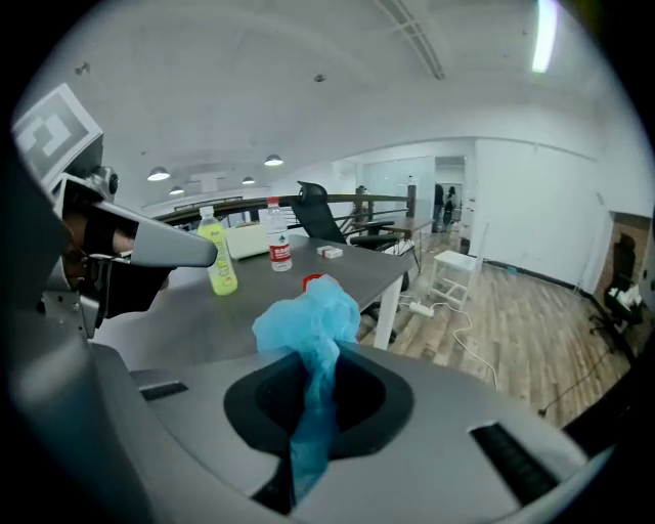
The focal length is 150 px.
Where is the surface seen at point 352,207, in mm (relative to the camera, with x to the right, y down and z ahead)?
(633, -1349, 3611)

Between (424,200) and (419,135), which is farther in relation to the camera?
(424,200)

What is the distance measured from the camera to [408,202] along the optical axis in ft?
8.49

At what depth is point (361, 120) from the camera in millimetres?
2513

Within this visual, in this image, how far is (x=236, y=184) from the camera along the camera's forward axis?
4.85 meters

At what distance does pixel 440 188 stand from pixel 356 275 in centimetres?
534.5

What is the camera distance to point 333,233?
1.16 metres

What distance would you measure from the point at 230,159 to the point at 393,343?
5911mm

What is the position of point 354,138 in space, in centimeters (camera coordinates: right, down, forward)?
(61.0, -269.1, 281.0)

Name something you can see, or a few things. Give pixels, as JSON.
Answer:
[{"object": "blue wad", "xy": [307, 318]}]

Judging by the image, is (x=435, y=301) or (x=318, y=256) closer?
(x=318, y=256)

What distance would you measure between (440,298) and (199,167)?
6559 millimetres

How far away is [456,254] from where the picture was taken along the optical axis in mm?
1346

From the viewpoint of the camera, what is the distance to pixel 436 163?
11.491 ft

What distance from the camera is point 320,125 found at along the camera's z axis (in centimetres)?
306.2

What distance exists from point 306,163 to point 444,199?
4.29 metres

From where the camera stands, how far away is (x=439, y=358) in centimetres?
79.6

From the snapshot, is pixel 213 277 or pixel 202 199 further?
pixel 202 199
